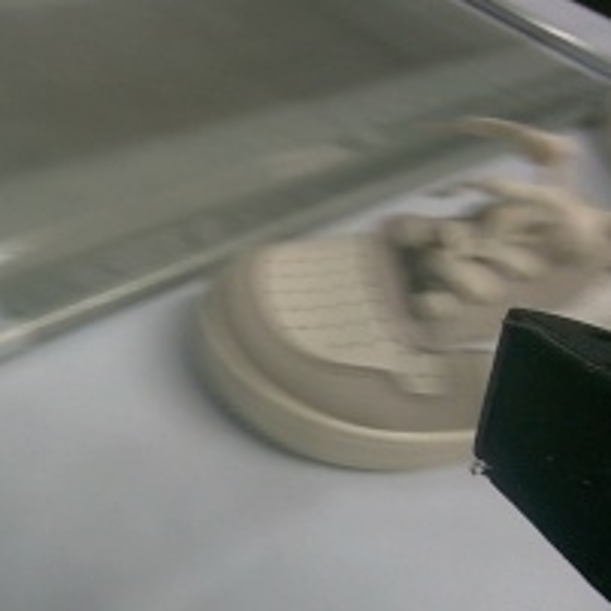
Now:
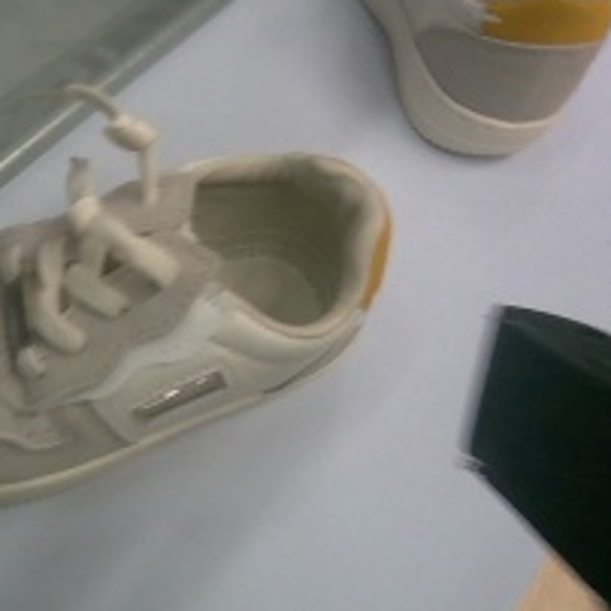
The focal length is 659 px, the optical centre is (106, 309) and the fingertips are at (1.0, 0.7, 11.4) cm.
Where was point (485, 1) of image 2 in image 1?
out of view
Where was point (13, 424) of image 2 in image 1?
[400, 362]
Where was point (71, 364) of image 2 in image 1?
[473, 314]
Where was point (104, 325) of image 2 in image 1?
[511, 285]
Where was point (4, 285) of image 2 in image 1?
[399, 249]
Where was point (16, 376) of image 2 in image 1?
[414, 317]
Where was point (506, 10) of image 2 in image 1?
out of view
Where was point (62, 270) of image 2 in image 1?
[468, 239]
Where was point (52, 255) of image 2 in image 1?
[459, 226]
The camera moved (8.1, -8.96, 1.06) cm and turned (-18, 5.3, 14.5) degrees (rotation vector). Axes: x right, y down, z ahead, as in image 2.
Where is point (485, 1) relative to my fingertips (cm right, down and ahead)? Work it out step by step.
In image 1: out of view, so can't triangulate
Depth by eye ≈ 22.7 cm
Right of the camera ≈ 13.2 cm
Down from the camera ≈ -10.7 cm
Offset = (right, down, depth) - fingertips = (13.2, -10.7, 22.7) - (1.0, 0.7, 11.4) = (12.2, -11.4, 11.3) cm
Is that point where the fingertips would close? no
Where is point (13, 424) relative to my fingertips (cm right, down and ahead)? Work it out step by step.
In image 1: (400, 362)
Lens distortion: small
With the camera's turn undone = (400, 362) rotated by (18, -5.3, -14.5) degrees = (318, 87)
Parallax in y = 87 - 424 = -337 px
Pixels from centre = 87 - 309 = -222 px
Depth = (focal length × move down - pixels from centre × move ahead) / parallax = (659 × (-8.96) - (-222) × 1.06) / (-337) = (-5904.64 - (-235.32)) / (-337) = -5669.32 / (-337) = 16.8 cm
Right of the camera = (x - centre x) × depth / focal length = (13 - 106) × 16.8 / 659 = -2.4 cm
Down from the camera = (y - centre y) × depth / focal length = (424 - 309) × 16.8 / 659 = 2.9 cm
Offset = (right, down, depth) - fingertips = (-2.4, 2.9, 16.8) - (1.0, 0.7, 11.4) = (-3.4, 2.2, 5.4) cm
Is that point where the fingertips would close? no
